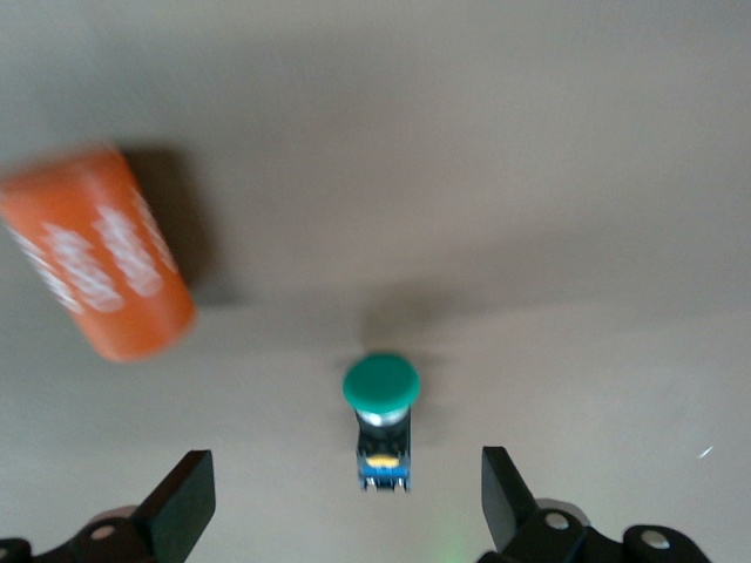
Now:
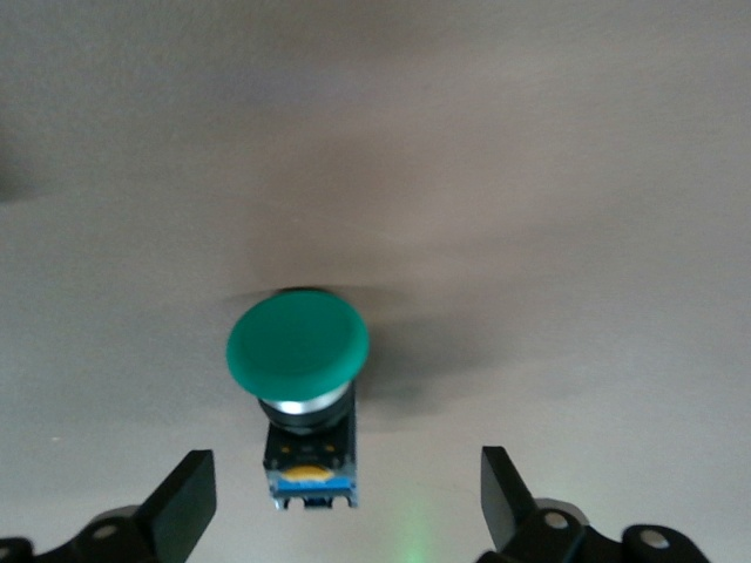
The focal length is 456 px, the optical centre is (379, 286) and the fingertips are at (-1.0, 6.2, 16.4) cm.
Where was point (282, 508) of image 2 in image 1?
[363, 488]
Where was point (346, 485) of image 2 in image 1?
[404, 473]
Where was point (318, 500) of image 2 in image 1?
[386, 482]
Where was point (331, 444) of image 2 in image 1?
[396, 444]
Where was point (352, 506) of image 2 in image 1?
[407, 491]
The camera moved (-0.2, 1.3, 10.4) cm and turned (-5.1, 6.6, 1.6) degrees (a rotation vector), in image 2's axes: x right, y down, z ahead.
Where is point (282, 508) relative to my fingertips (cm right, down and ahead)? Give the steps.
Match in image 1: (363, 488)
Lens distortion: small
Corrected for the turn = (363, 488) rotated by (5.1, -6.6, -1.6) degrees = (316, 444)
Parallax in y = 444 - 508 = -64 px
Pixels from centre = 444 - 286 = 158 px
Depth = (focal length * move down - pixels from centre * move ahead) / parallax = (456 * 1.3 - 158 * 10.4) / (-64) = (592.8 - 1643.2) / (-64) = -1050.4 / (-64) = 16.4 cm
Right of the camera = (x - centre x) * depth / focal length = (282 - 379) * 16.4 / 456 = -3.5 cm
Down from the camera = (y - centre y) * depth / focal length = (508 - 286) * 16.4 / 456 = 8.0 cm
From the fingertips = (right, down, depth) - fingertips = (-3.5, 8.0, 16.4) - (-1.0, 6.2, 16.4) = (-2.5, 1.8, 0.0) cm
If I closed now, would that point be between the fingertips? maybe
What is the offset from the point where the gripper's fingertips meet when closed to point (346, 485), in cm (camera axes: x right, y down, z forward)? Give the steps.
Match in image 1: (404, 473)
Lens distortion: small
Corrected for the turn = (404, 473) rotated by (5.1, -6.6, -1.6) degrees = (356, 427)
Parallax in y = 427 - 485 = -58 px
Pixels from centre = 427 - 286 = 141 px
Depth = (focal length * move down - pixels from centre * move ahead) / parallax = (456 * 1.3 - 141 * 10.4) / (-58) = (592.8 - 1466.4) / (-58) = -873.6 / (-58) = 15.1 cm
Right of the camera = (x - centre x) * depth / focal length = (346 - 379) * 15.1 / 456 = -1.1 cm
Down from the camera = (y - centre y) * depth / focal length = (485 - 286) * 15.1 / 456 = 6.6 cm
From the fingertips = (right, down, depth) - fingertips = (-1.1, 6.6, 15.1) - (-1.0, 6.2, 16.4) = (-0.1, 0.4, -1.3) cm
If I closed now, would that point be between the fingertips? yes
